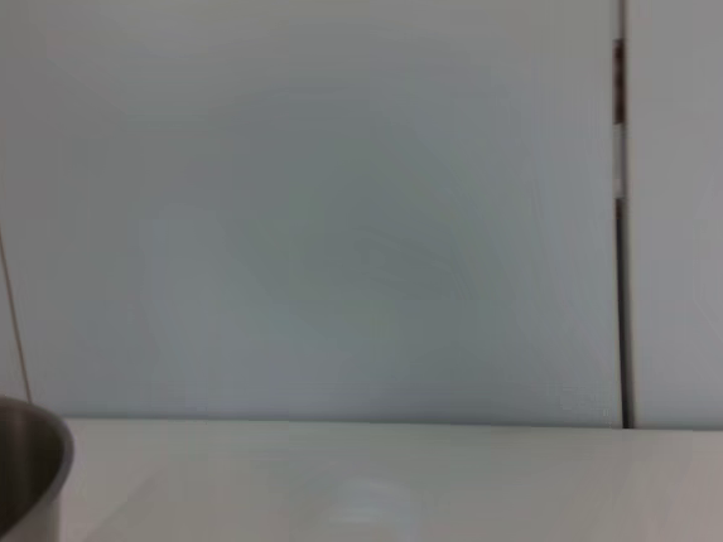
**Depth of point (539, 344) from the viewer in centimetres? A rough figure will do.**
45 cm

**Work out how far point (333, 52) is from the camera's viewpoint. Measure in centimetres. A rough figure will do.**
44 cm

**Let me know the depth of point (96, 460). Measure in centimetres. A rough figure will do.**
49 cm

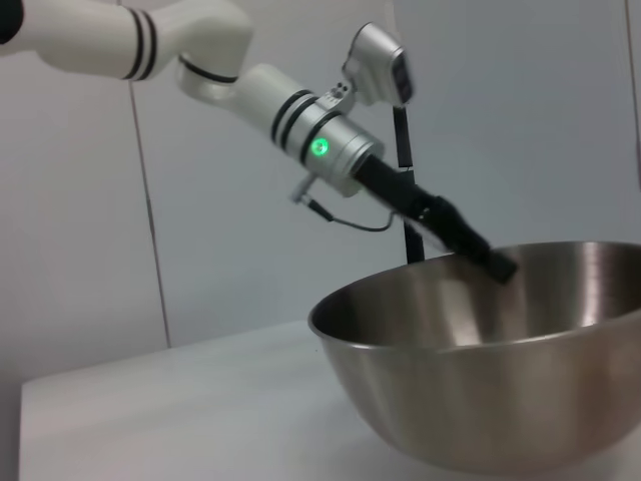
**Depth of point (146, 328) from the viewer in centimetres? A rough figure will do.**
82 cm

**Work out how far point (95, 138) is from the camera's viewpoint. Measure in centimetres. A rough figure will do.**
78 cm

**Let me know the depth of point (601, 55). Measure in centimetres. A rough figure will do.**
64 cm

